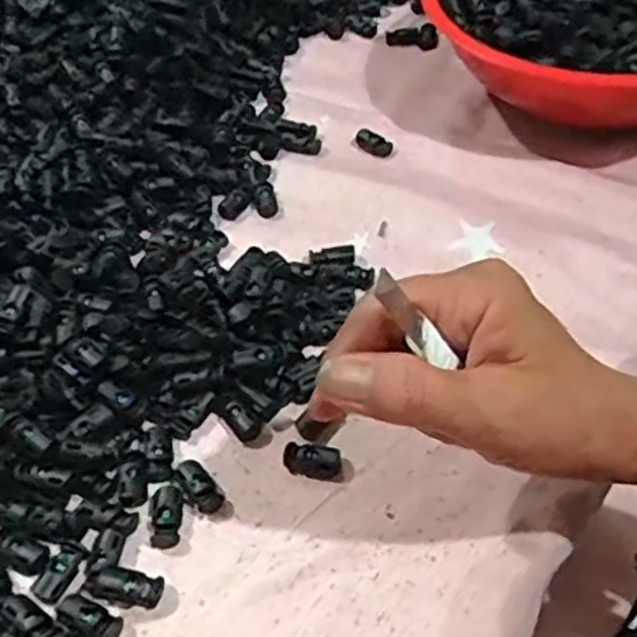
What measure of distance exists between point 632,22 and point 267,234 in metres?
0.268

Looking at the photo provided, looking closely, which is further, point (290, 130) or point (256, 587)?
point (290, 130)

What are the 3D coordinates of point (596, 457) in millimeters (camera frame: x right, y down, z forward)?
(97, 48, 266)

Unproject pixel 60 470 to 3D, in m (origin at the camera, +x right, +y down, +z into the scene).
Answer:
(-0.119, 0.071, 0.372)

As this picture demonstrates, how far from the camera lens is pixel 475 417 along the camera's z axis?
0.253 meters

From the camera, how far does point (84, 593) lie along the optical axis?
34.4 centimetres

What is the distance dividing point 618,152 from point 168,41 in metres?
0.320

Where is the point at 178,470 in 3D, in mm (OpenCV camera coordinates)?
(-66, 73, 378)

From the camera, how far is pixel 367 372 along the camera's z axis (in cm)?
25.9

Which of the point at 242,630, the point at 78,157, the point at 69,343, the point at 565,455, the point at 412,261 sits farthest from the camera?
the point at 78,157

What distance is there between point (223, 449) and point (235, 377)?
37 millimetres

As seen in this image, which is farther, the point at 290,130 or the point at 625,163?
the point at 290,130

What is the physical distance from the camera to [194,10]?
579mm

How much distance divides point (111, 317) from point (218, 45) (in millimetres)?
252

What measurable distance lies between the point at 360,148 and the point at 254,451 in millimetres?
238

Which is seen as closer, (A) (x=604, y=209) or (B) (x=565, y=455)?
(B) (x=565, y=455)

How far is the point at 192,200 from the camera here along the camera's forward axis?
507 millimetres

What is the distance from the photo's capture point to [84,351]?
1.336ft

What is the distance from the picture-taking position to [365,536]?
0.346 m

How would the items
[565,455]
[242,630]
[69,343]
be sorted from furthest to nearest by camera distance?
[69,343]
[242,630]
[565,455]

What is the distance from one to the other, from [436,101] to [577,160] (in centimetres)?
11.1

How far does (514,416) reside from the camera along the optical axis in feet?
0.829

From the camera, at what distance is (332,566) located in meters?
0.344
